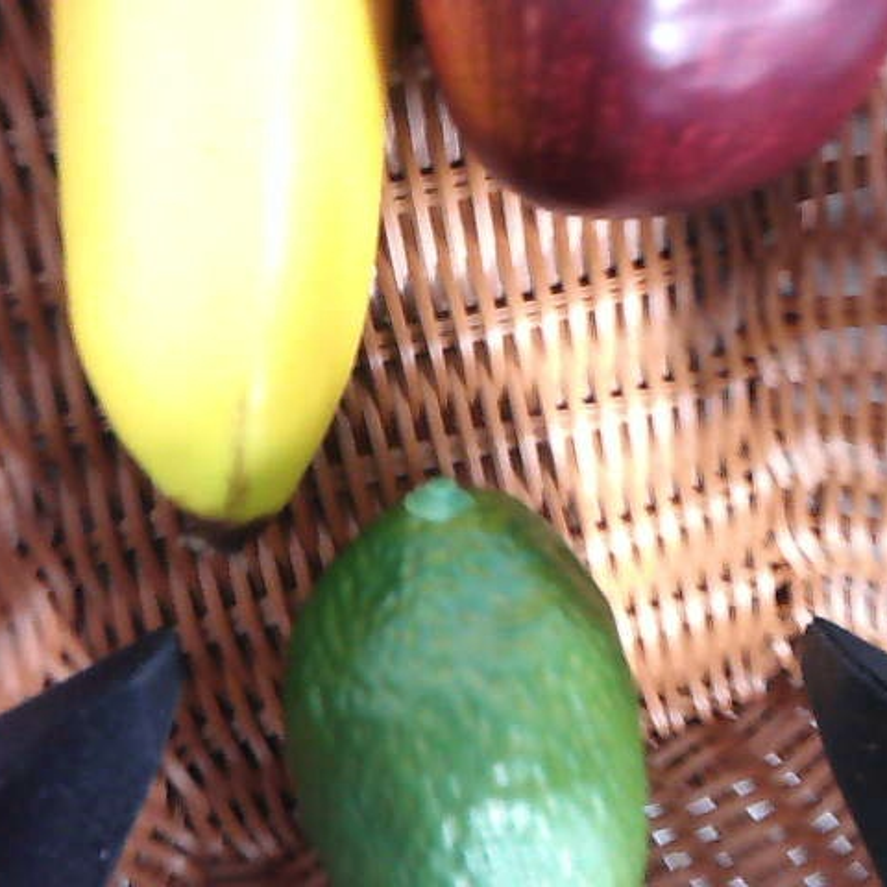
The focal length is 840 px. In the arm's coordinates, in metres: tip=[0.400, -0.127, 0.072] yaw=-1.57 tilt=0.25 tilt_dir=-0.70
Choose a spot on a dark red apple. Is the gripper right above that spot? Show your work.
Dark red apple: pixel (660, 84)
Spot straight below the gripper: (502, 645)
Error right in the image ≈ 0.016 m
Error up in the image ≈ 0.073 m
Image right, in the arm's axes = (cos(yaw), sin(yaw)) = (cos(-1.57), sin(-1.57)) = (0.001, -1.000)
Image up, in the arm's axes = (-sin(yaw), cos(yaw)) = (1.000, 0.001)
Move = error right · image right + error up · image up = 0.016 · (0.001, -1.000) + 0.073 · (1.000, 0.001) = (0.073, -0.016) m
New position = tip + move = (0.400, -0.127) + (0.073, -0.016) = (0.473, -0.143) m
Distance to move = √(0.073² + (-0.016)²) = 0.075 m
Lined up (within 0.02 m)? 0.075 ≥ 0.02, so no
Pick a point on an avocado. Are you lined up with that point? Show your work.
Avocado: pixel (466, 699)
Spot straight below the gripper: (502, 645)
Error right in the image ≈ -0.007 m
Error up in the image ≈ -0.002 m
Image right, in the arm's axes = (cos(yaw), sin(yaw)) = (cos(-1.57), sin(-1.57)) = (0.001, -1.000)
Image up, in the arm's axes = (-sin(yaw), cos(yaw)) = (1.000, 0.001)
Move = error right · image right + error up · image up = -0.007 · (0.001, -1.000) + (-0.002) · (1.000, 0.001) = (-0.002, 0.007) m
New position = tip + move = (0.400, -0.127) + (-0.002, 0.007) = (0.398, -0.120) m
Distance to move = √((-0.002)² + 0.007²) = 0.007 m
Lined up (within 0.02 m)? 0.007 < 0.02, so yes
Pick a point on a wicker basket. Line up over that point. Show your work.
Wicker basket: pixel (668, 481)
Spot straight below the gripper: (502, 645)
Error right in the image ≈ 0.040 m
Error up in the image ≈ 0.015 m
Image right, in the arm's axes = (cos(yaw), sin(yaw)) = (cos(-1.57), sin(-1.57)) = (0.001, -1.000)
Image up, in the arm's axes = (-sin(yaw), cos(yaw)) = (1.000, 0.001)
Move = error right · image right + error up · image up = 0.040 · (0.001, -1.000) + 0.015 · (1.000, 0.001) = (0.015, -0.040) m
New position = tip + move = (0.400, -0.127) + (0.015, -0.040) = (0.415, -0.167) m
Distance to move = √(0.015² + (-0.040)²) = 0.043 m
Lined up to begin with (within 0.02 m)? 0.043 ≥ 0.02, so no
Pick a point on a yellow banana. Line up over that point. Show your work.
Yellow banana: pixel (218, 239)
Spot straight below the gripper: (502, 645)
Error right in the image ≈ -0.035 m
Error up in the image ≈ 0.057 m
Image right, in the arm's axes = (cos(yaw), sin(yaw)) = (cos(-1.57), sin(-1.57)) = (0.001, -1.000)
Image up, in the arm's axes = (-sin(yaw), cos(yaw)) = (1.000, 0.001)
Move = error right · image right + error up · image up = -0.035 · (0.001, -1.000) + 0.057 · (1.000, 0.001) = (0.057, 0.035) m
New position = tip + move = (0.400, -0.127) + (0.057, 0.035) = (0.457, -0.092) m
Distance to move = √(0.057² + 0.035²) = 0.067 m
Lined up to begin with (within 0.02 m)? 0.067 ≥ 0.02, so no
